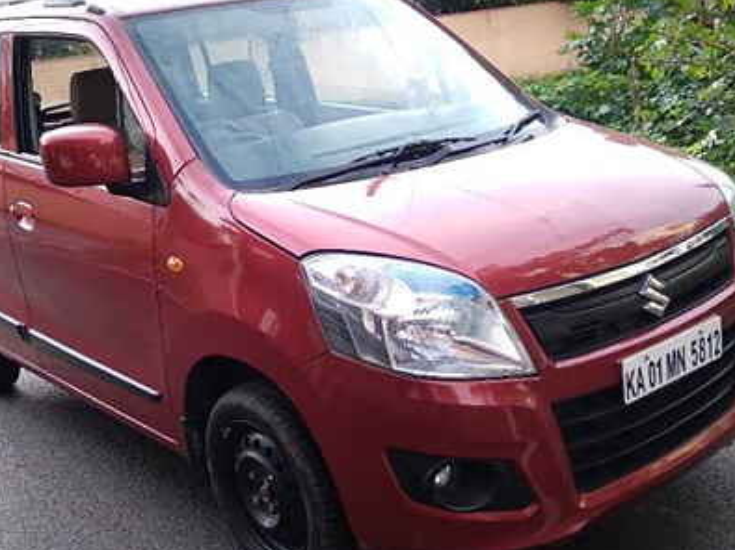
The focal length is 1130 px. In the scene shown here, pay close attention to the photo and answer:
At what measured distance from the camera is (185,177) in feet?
11.5

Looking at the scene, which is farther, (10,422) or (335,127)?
(10,422)

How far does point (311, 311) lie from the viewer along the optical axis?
9.92 ft

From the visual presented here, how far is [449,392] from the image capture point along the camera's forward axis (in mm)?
2858

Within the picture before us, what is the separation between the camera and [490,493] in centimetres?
294

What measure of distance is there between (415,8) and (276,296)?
2.02m

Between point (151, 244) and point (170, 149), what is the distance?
1.01 ft

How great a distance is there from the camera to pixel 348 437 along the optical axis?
9.83ft

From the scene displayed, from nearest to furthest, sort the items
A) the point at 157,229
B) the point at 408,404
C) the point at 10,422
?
the point at 408,404
the point at 157,229
the point at 10,422

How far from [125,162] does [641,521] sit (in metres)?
2.06

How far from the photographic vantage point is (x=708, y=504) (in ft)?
12.7

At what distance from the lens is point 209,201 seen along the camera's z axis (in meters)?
3.39

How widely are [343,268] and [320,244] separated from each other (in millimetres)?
108

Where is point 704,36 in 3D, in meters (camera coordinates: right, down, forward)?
(2.72, -1.93, 9.39)

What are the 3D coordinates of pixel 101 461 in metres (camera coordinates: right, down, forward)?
(-1.14, 0.80, 4.76)

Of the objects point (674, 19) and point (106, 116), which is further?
point (674, 19)

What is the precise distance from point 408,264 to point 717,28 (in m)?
7.36

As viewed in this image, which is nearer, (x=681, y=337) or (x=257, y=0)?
(x=681, y=337)

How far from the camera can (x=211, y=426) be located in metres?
3.53

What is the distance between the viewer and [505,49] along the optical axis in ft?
89.4

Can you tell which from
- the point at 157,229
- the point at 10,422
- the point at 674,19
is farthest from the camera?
the point at 674,19

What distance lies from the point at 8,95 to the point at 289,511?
226cm

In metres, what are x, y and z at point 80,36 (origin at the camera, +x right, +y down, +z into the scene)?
(-1.05, -0.87, 4.08)
